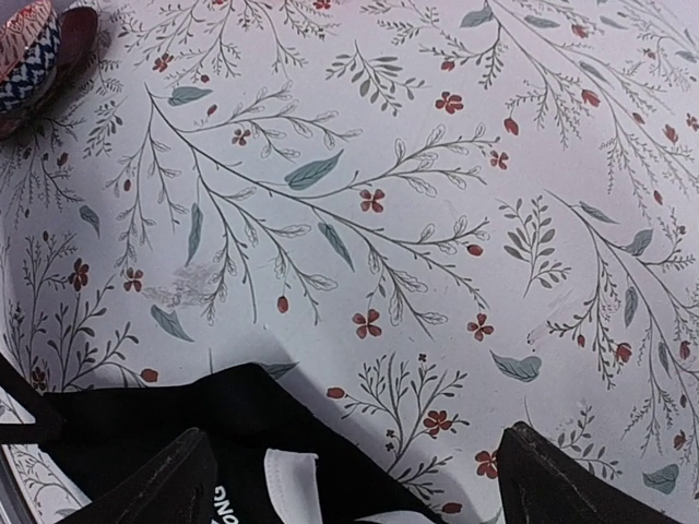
Look at the table cover near (418, 206): is the black cloth near (117, 428) to its left or its right in the photo?
(1) left
(2) right
1
Moving the gripper 2 centimetres ahead, are its fingertips carried past the black cloth near (117, 428)?
(1) No
(2) Yes
1
Which vertical direction in the image takes the gripper toward the table cover near (418, 206), down or up?
(1) up
(2) down
1
which vertical way in the frame should the gripper move to stay clear of the black cloth near (117, 428)?
(1) down
(2) up
2
